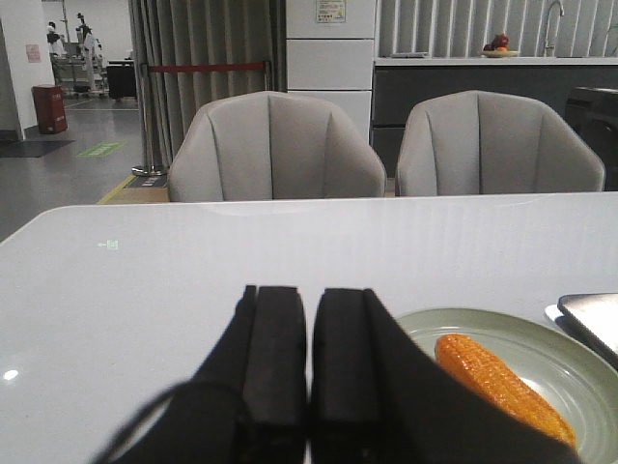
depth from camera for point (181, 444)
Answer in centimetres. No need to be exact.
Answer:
around 6 centimetres
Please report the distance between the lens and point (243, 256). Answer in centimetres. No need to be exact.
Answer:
around 64 centimetres
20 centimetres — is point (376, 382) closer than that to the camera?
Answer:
yes
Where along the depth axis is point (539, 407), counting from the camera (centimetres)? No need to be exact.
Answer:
around 31 centimetres
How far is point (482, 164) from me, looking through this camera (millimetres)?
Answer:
around 1222 millimetres
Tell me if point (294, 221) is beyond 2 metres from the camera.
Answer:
no
